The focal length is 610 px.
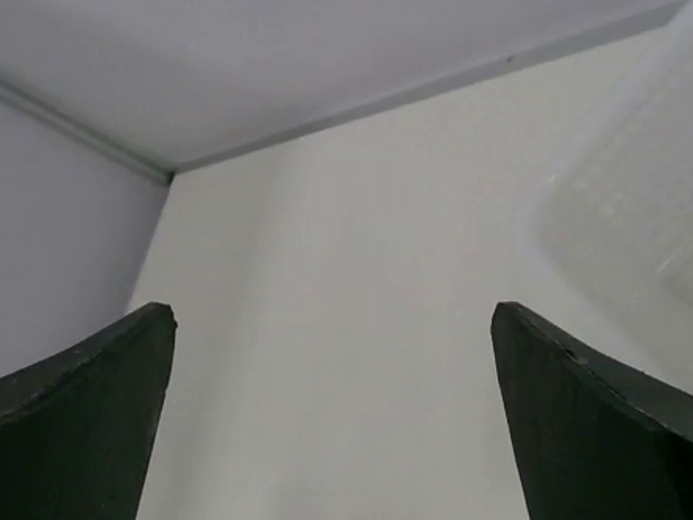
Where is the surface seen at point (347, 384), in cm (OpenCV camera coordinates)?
(0.1, 10.5, 52.5)

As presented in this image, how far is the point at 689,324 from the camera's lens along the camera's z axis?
357 millimetres

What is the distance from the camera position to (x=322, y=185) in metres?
0.665

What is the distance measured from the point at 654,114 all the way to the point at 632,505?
1.001 feet

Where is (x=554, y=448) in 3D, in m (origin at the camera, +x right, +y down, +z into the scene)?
(0.037, 0.033, 0.109)

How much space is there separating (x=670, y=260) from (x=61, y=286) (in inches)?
31.34

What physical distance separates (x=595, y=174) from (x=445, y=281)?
0.179 m

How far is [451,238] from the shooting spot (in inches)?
20.08

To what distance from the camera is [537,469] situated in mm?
119

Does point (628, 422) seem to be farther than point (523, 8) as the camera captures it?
No

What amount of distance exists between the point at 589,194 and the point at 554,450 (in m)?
0.267

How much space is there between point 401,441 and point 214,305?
32.6 cm

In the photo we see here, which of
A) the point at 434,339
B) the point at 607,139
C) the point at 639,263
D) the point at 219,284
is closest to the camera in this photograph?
the point at 607,139

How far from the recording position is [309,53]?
24.41 inches

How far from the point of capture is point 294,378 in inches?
22.50

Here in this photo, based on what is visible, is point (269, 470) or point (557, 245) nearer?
point (557, 245)

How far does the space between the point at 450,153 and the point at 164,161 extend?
1.848ft

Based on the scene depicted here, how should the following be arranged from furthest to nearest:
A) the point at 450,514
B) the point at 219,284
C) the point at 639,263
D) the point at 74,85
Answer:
the point at 74,85 > the point at 219,284 > the point at 450,514 > the point at 639,263

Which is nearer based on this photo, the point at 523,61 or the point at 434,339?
the point at 434,339

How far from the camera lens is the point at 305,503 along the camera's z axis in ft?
1.653

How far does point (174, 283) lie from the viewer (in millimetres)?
800

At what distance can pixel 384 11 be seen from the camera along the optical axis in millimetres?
536

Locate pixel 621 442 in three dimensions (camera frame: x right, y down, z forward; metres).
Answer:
(0.037, 0.025, 0.083)
